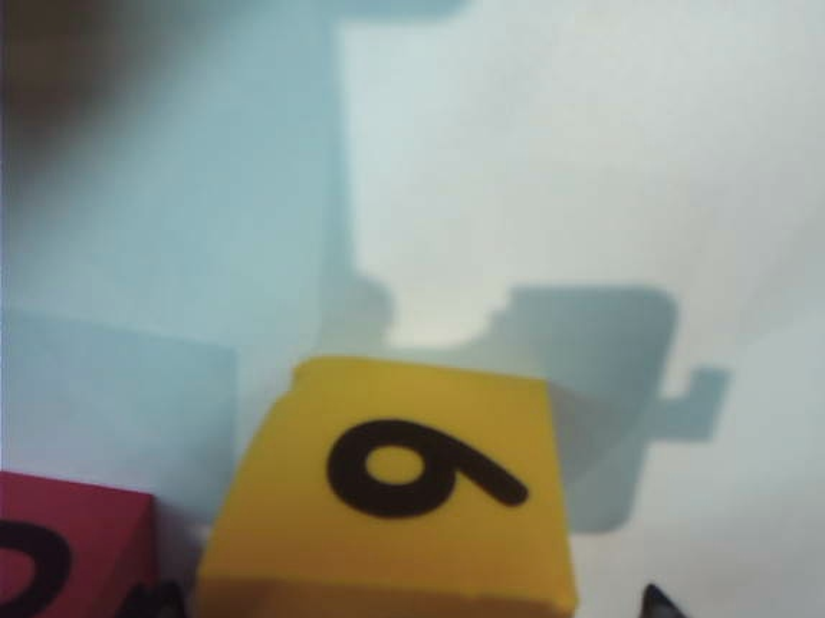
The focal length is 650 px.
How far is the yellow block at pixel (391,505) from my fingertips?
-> 0.016 meters.
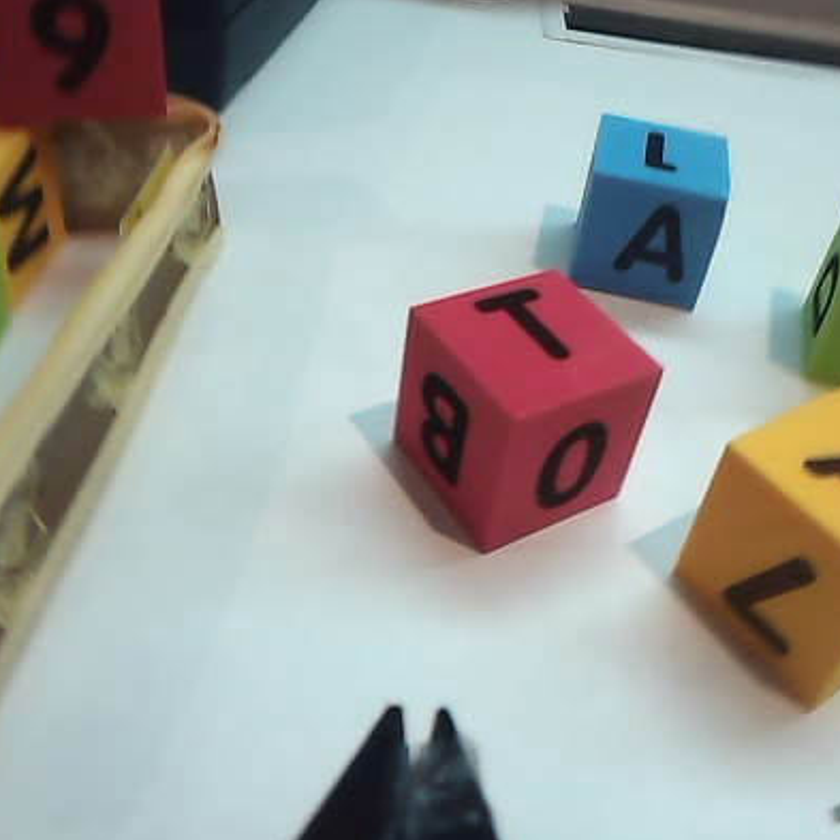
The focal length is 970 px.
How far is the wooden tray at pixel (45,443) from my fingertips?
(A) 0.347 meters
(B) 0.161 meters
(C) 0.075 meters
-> (B)
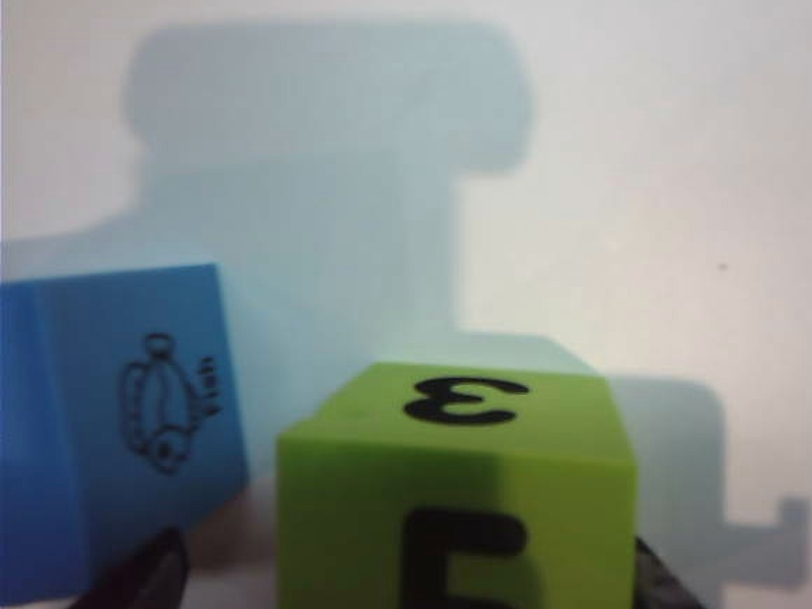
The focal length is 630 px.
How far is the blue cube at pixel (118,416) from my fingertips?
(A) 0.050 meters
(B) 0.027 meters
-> (A)
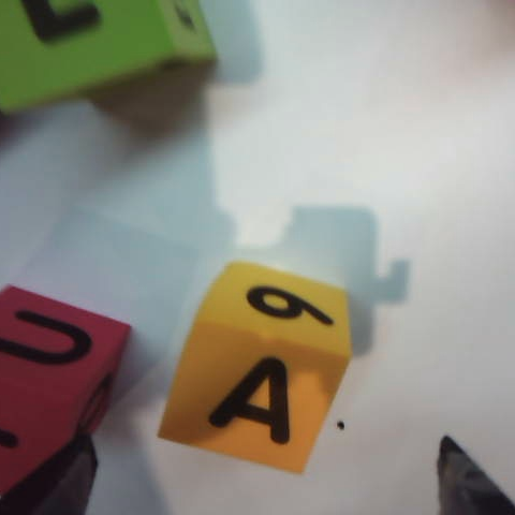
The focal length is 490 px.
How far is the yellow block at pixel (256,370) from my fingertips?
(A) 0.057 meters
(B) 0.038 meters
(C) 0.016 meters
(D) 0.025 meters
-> (A)
